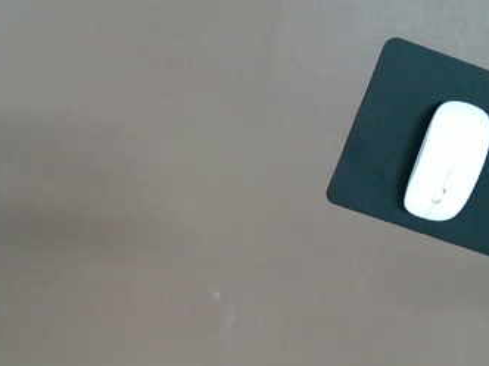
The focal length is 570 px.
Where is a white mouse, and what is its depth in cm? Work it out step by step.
Position in the image: (452, 153)
Endpoints: (428, 220), (471, 104)
Span in the image = sqrt((471 - 428)^2 + (220 - 104)^2) = 124 px
True span ≈ 11.2 cm
Distance = focal length * true span / span in the image = 570 * 11.2 / 124 = 51.5 cm
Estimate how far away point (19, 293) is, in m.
0.572
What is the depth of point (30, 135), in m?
0.536
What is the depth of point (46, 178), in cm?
54.5
